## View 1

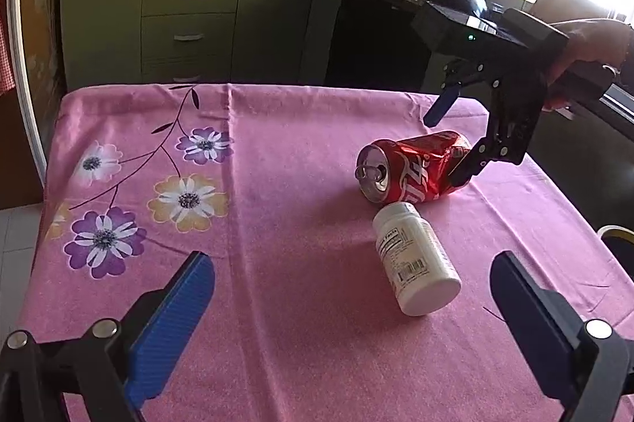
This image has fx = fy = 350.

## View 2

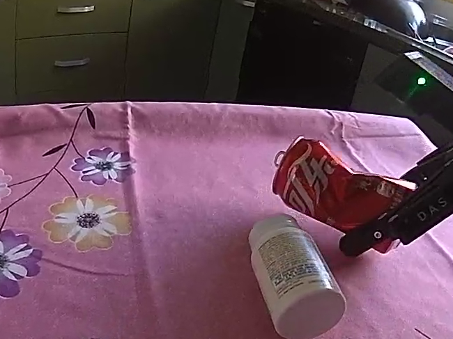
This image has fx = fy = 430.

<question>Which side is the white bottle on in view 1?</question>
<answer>right</answer>
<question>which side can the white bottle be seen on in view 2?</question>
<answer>right</answer>
